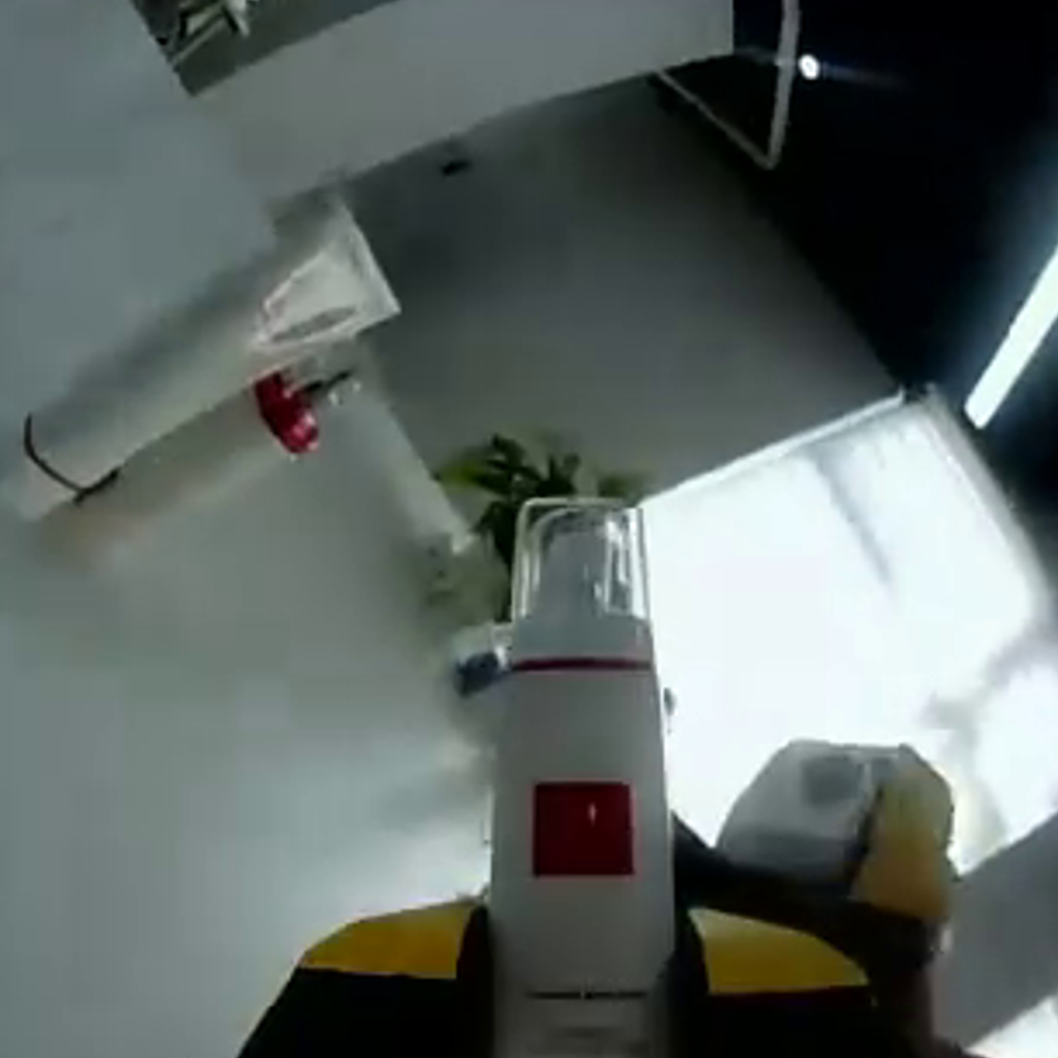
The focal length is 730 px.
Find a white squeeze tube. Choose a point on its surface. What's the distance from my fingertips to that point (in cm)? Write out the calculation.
Where the fingertips would meet: pixel (578, 864), depth ≈ 12.4 cm
White squeeze tube: pixel (579, 810), depth ≈ 10.7 cm
Ahead = object depth − fingertip depth = 10.7 − 12.4 = -1.7 cm
Right of the fingertips ≈ 0.1 cm
Down from the fingertips ≈ -1.6 cm
Straight-line distance = √(ahead² + right² + down²) = √((-1.7)² + 0.1² + (-1.6)²) = 2.3 cm
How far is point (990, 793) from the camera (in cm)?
234.0
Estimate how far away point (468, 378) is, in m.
2.764
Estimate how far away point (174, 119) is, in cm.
61.8
